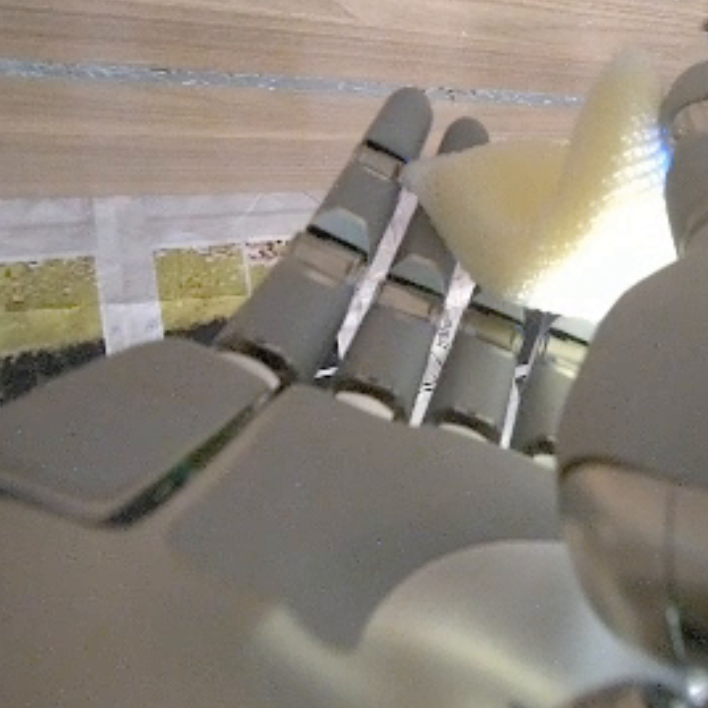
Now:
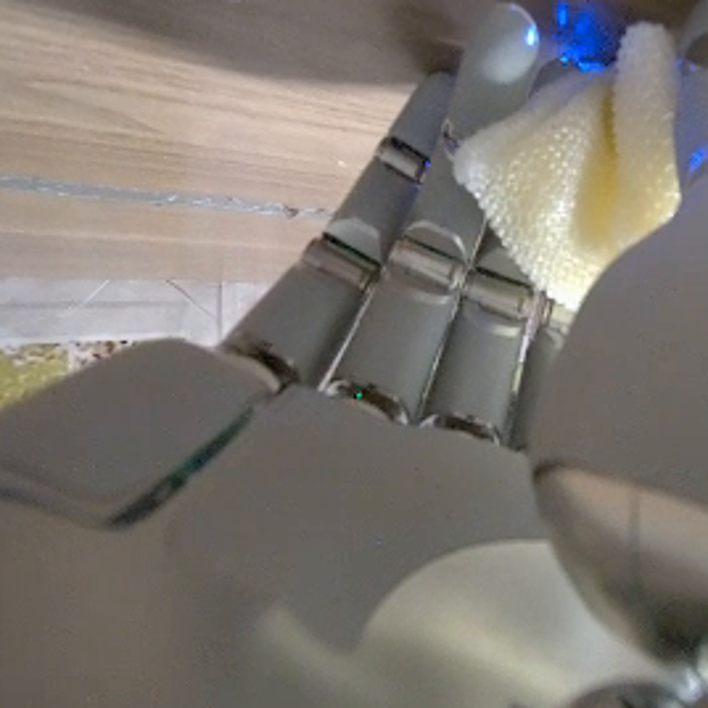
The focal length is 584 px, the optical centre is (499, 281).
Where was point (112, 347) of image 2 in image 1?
[271, 246]
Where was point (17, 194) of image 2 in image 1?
[244, 91]
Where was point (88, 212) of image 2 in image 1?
[281, 107]
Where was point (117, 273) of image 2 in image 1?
[273, 182]
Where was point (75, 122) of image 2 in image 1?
[309, 14]
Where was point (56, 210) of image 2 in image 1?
[261, 106]
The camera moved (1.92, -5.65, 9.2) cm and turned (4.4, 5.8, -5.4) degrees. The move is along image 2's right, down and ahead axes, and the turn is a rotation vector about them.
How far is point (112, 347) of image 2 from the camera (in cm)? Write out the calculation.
Same point in image 1: (271, 246)
Lens distortion: small
Corrected for the turn = (271, 246) rotated by (-4.4, -5.8, 5.4) degrees = (203, 265)
Parallax in x = 203 - 112 = 91 px
Pixels from centre = 203 - 499 = -296 px
Depth = (focal length · move right - pixels from centre · move ahead) / parallax = (584 · 1.92 - (-296) · 9.2) / 91 = (1121.28 - (-2723.2)) / 91 = 3844.48 / 91 = 42.2 cm
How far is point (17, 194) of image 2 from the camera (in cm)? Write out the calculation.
Same point in image 1: (244, 91)
Lens distortion: small, but non-square pixels can throw off triangulation
Estimated depth ≈ 22.4 cm
